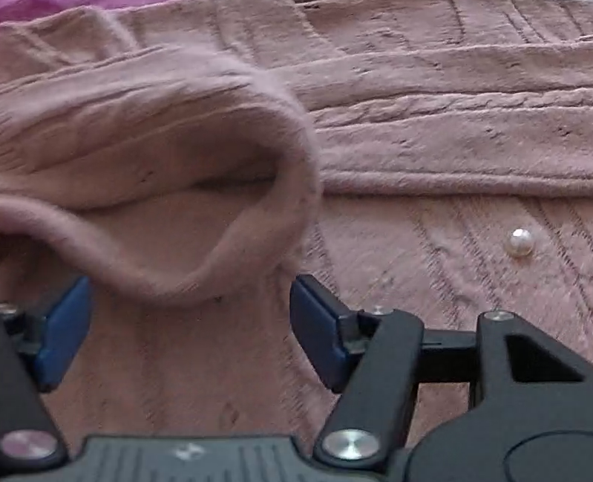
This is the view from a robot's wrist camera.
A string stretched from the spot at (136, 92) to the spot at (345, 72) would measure 0.13 meters.
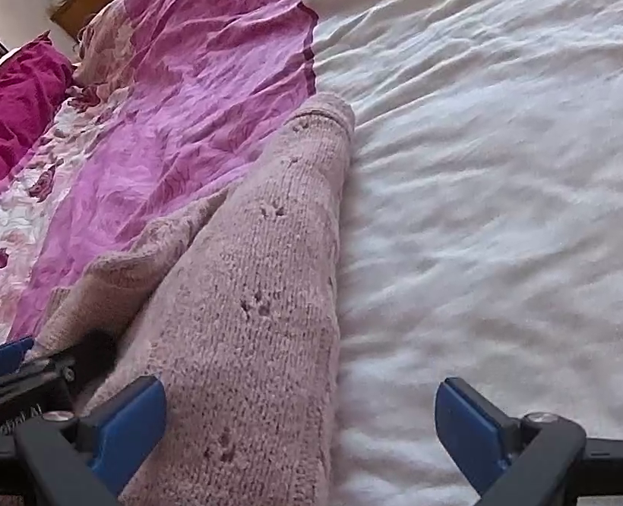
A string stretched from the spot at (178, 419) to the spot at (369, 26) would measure 0.36 meters.
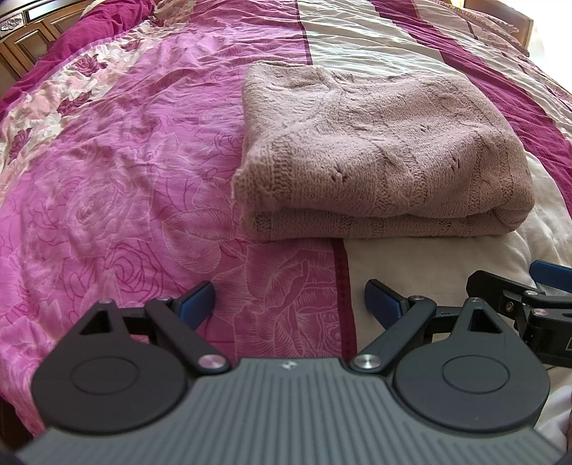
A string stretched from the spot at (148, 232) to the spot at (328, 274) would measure 0.13 meters.
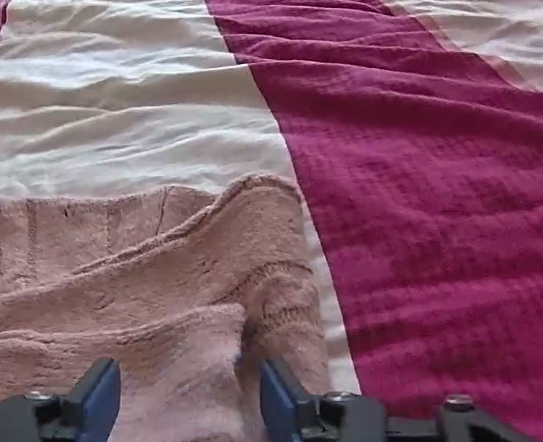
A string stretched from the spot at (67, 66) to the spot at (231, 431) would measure 0.46 meters.
